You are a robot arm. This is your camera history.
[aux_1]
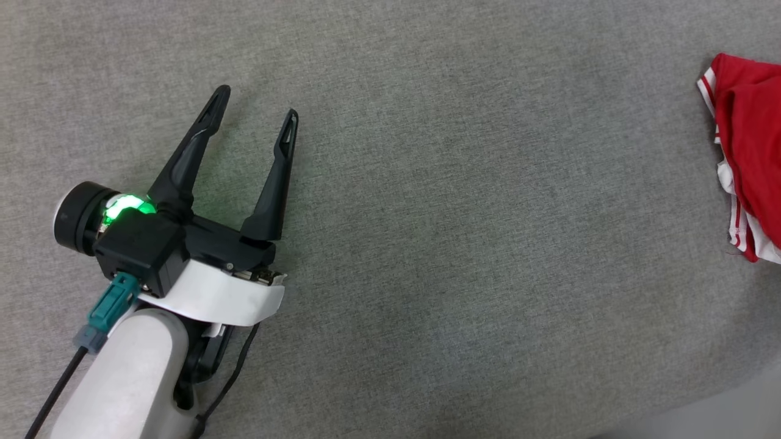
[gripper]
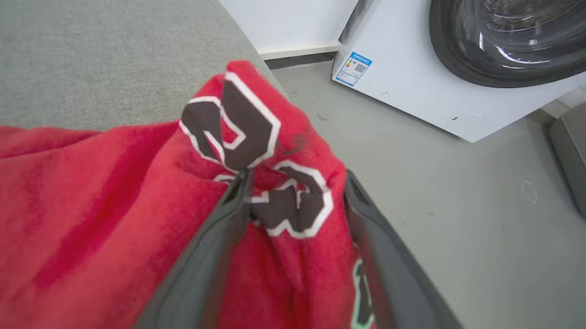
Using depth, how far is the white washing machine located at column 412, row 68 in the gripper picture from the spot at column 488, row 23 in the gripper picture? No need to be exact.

178 mm.

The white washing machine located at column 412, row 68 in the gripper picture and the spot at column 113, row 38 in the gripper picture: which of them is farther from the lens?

The white washing machine located at column 412, row 68 in the gripper picture.

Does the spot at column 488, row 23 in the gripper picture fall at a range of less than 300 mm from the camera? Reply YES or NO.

NO.

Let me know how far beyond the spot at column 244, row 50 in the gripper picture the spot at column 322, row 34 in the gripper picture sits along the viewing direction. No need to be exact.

457 mm.

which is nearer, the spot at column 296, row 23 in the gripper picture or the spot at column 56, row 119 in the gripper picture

The spot at column 56, row 119 in the gripper picture.

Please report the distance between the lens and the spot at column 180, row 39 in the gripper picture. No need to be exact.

180 mm.

